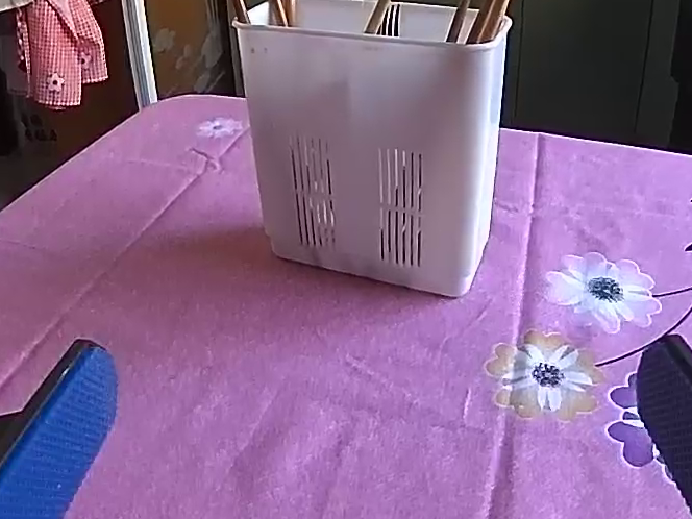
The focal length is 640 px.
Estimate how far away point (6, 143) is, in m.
2.116
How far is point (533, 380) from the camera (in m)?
0.315
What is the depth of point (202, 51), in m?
1.743
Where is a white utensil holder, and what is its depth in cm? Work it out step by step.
Location: (376, 137)
Opposite edges: (251, 131), (496, 156)
Apparent size = sqrt((496 - 251)**2 + (156 - 131)**2) = 246 px
Physical size ~ 13.9 cm
Depth = focal length * physical size / apparent size = 640 * 13.9 / 246 = 36.2 cm
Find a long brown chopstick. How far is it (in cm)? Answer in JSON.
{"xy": [278, 9], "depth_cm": 36.9}
